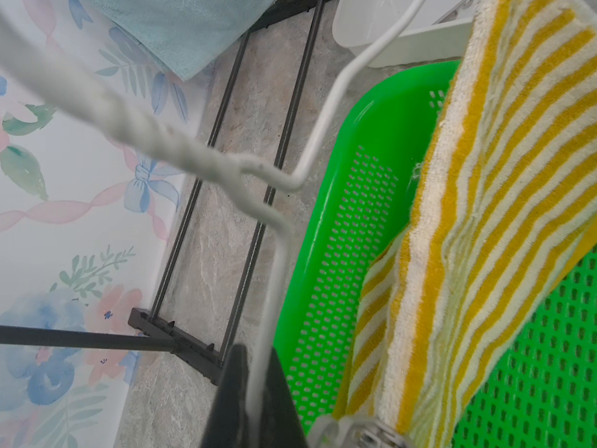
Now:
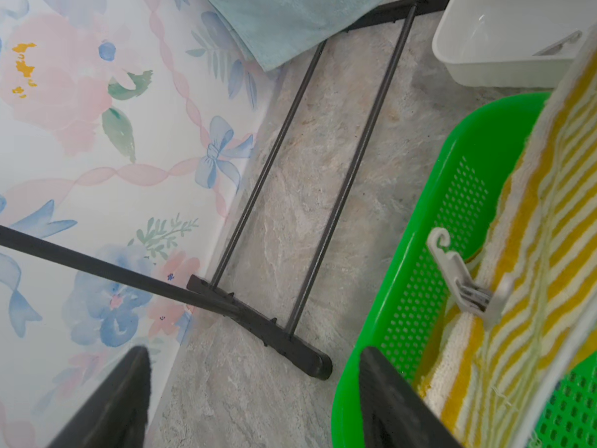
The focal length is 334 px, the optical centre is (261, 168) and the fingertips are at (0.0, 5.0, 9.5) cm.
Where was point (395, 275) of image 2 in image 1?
[296, 289]
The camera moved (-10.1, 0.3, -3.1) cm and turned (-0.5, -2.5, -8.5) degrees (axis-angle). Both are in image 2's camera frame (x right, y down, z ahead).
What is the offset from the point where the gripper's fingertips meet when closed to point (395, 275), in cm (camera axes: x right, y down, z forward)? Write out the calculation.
In image 1: (296, 289)
Lens distortion: small
Corrected for the turn = (296, 289) rotated by (0.5, 2.5, 8.5) degrees = (292, 291)
Shift in x = 292 - 395 = -103 px
Pixels from centre = 292 - 261 = 31 px
Depth = (focal length · move right - pixels from centre · move ahead) / shift = (334 · (-10.1) - 31 · (-3.1)) / (-103) = (-3373.4 - (-96.1)) / (-103) = -3277.3 / (-103) = 31.8 cm
Right of the camera ≈ 12.7 cm
Down from the camera ≈ 9.5 cm
From the fingertips = (right, down, depth) - fingertips = (12.7, 9.5, 31.8) - (0.0, 5.0, 9.5) = (12.7, 4.5, 22.3) cm
Between the fingers? no
